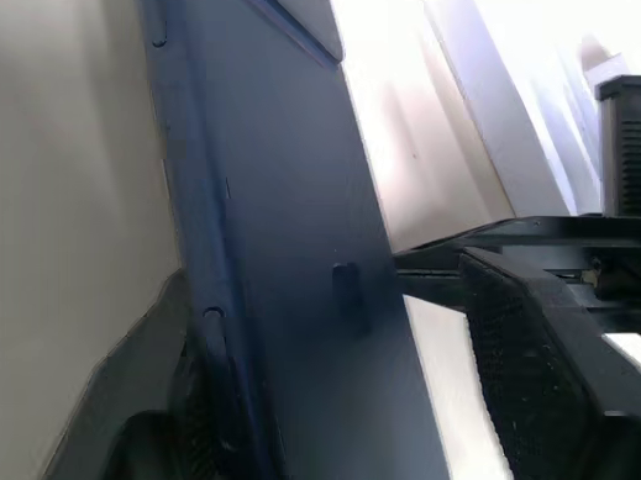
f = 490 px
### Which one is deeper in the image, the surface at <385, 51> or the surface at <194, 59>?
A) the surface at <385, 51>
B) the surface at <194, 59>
A)

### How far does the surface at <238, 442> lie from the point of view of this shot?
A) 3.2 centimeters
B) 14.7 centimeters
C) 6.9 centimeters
C)

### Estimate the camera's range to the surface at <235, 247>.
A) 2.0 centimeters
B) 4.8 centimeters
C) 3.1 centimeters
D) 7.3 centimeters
D)

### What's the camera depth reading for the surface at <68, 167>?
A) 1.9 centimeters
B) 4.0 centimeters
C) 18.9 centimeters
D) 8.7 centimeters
D)

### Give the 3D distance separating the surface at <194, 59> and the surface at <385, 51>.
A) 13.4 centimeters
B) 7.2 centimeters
A)

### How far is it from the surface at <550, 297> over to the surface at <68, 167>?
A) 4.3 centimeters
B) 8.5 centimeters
B)

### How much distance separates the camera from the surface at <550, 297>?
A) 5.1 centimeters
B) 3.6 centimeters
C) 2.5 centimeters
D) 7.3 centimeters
D)

